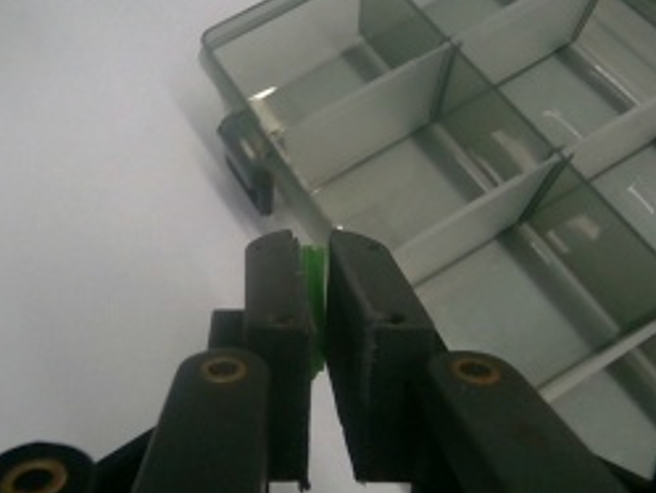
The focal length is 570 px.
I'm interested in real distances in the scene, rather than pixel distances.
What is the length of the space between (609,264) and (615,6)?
0.387 feet

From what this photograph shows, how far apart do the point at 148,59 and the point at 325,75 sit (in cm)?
7.5

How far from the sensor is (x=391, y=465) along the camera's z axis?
78 mm

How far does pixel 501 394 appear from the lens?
0.226 ft

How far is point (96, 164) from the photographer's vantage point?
0.216m

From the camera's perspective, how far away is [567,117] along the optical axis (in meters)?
0.217

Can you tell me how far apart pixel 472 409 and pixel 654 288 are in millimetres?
115

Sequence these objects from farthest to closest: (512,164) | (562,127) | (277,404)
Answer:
1. (562,127)
2. (512,164)
3. (277,404)

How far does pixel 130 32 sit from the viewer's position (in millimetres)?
241

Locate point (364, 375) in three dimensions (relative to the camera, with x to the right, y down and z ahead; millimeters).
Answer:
(5, 17, 77)

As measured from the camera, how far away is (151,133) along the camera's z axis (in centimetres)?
22.0

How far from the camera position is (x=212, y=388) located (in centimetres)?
6.7

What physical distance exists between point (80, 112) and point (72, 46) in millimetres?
36

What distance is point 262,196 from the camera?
0.612 feet

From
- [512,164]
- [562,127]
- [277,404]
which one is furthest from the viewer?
[562,127]

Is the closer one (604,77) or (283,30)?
(283,30)

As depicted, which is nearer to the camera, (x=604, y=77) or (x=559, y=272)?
(x=559, y=272)

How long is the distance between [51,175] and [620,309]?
20.2cm

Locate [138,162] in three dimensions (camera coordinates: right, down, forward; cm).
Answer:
(-7.4, -3.3, 21.5)

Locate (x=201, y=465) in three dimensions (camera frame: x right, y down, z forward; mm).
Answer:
(-12, 21, 54)

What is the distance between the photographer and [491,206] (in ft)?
0.535

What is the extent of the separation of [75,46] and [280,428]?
0.730 feet

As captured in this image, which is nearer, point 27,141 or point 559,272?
point 559,272
